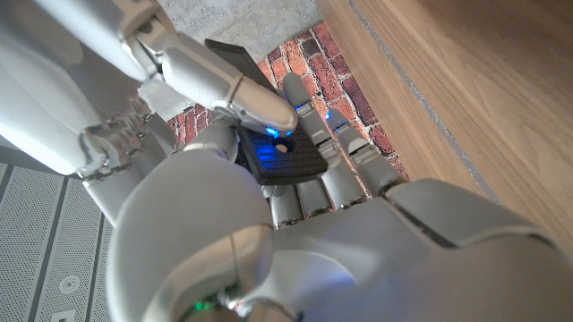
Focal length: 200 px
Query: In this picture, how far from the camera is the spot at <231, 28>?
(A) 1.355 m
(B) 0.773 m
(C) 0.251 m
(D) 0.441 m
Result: B
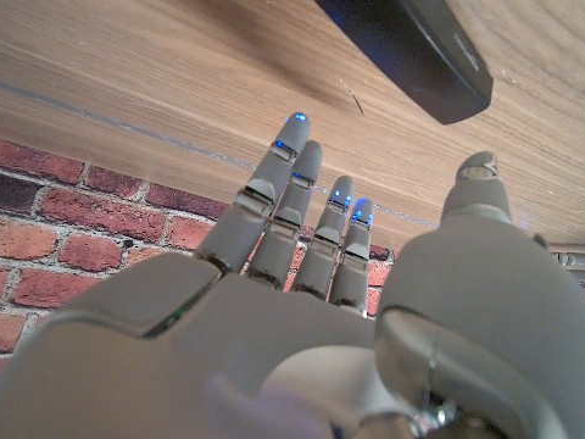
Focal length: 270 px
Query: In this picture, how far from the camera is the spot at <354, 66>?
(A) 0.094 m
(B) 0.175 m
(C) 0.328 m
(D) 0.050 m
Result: B
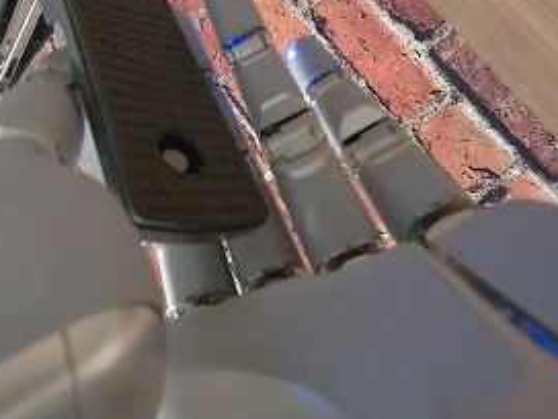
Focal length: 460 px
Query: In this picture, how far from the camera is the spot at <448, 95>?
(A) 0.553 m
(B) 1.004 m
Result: A
